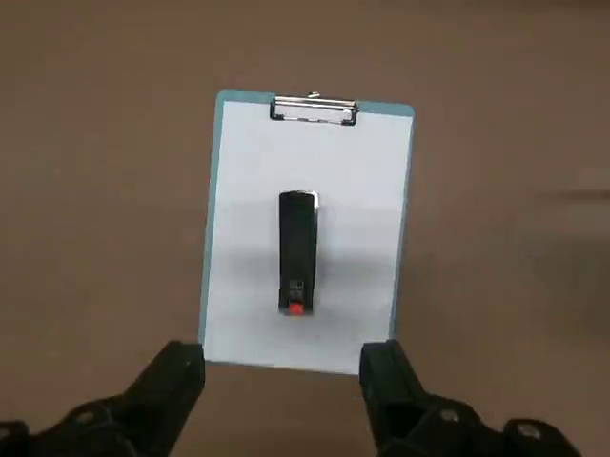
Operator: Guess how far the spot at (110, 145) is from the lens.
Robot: 41.7 centimeters
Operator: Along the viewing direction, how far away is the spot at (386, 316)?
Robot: 41.7 centimeters
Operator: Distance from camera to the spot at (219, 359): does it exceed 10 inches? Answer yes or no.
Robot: Yes
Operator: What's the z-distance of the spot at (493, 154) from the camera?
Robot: 40.8 centimeters
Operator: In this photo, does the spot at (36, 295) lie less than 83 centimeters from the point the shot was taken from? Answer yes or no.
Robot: Yes
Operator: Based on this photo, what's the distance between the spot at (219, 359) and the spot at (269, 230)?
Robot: 16.0 centimeters
